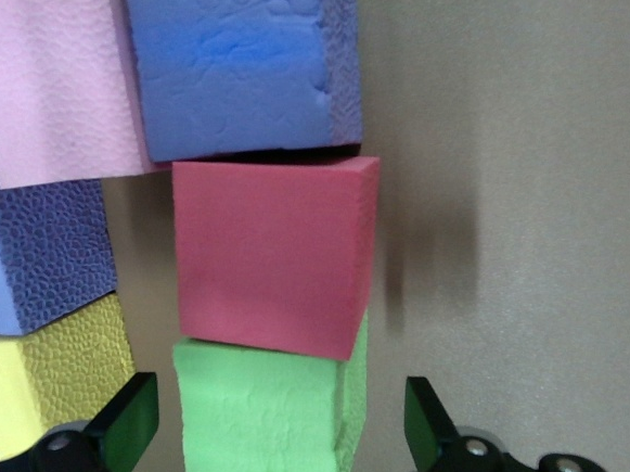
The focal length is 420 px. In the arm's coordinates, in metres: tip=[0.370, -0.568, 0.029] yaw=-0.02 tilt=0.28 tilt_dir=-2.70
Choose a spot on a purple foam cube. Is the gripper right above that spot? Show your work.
Purple foam cube: pixel (59, 88)
Going straight down, the gripper lands at: (282, 397)
Error right in the picture ≈ -0.061 m
Error up in the picture ≈ 0.116 m
Picture right, in the arm's axes = (cos(yaw), sin(yaw)) = (cos(-0.02), sin(-0.02)) = (1.000, -0.020)
Picture up, in the arm's axes = (-sin(yaw), cos(yaw)) = (0.020, 1.000)
Move = error right * picture right + error up * picture up = -0.061 * (1.000, -0.020) + 0.116 * (0.020, 1.000) = (-0.059, 0.117) m
Goal = tip + move = (0.370, -0.568) + (-0.059, 0.117) = (0.311, -0.451) m
Distance to move = sqrt((-0.059)^2 + 0.117^2) = 0.131 m
Lined up (within 0.02 m)? 0.131 >= 0.02, so no
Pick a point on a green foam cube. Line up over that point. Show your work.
Green foam cube: pixel (262, 419)
Going straight down, the gripper lands at: (282, 397)
Error right in the picture ≈ 0.001 m
Error up in the picture ≈ 0.007 m, after correcting for the viewing angle (in raw pixels, the point is below the landing spot)
Picture right, in the arm's axes = (cos(yaw), sin(yaw)) = (cos(-0.02), sin(-0.02)) = (1.000, -0.020)
Picture up, in the arm's axes = (-sin(yaw), cos(yaw)) = (0.020, 1.000)
Move = error right * picture right + error up * picture up = 0.001 * (1.000, -0.020) + 0.007 * (0.020, 1.000) = (0.001, 0.007) m
Goal = tip + move = (0.370, -0.568) + (0.001, 0.007) = (0.371, -0.561) m
Distance to move = sqrt(0.001^2 + 0.007^2) = 0.007 m
Lined up before the move (within 0.02 m)? 0.007 < 0.02, so yes
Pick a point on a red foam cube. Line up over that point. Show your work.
Red foam cube: pixel (273, 256)
Going straight down, the gripper lands at: (282, 397)
Error right in the picture ≈ 0.008 m, after correcting for the viewing angle (in raw pixels, the point is left of the landing spot)
Error up in the picture ≈ 0.063 m
Picture right, in the arm's axes = (cos(yaw), sin(yaw)) = (cos(-0.02), sin(-0.02)) = (1.000, -0.020)
Picture up, in the arm's axes = (-sin(yaw), cos(yaw)) = (0.020, 1.000)
Move = error right * picture right + error up * picture up = 0.008 * (1.000, -0.020) + 0.063 * (0.020, 1.000) = (0.009, 0.063) m
Goal = tip + move = (0.370, -0.568) + (0.009, 0.063) = (0.379, -0.505) m
Distance to move = sqrt(0.009^2 + 0.063^2) = 0.064 m
Lined up before the move (within 0.02 m)? 0.064 >= 0.02, so no
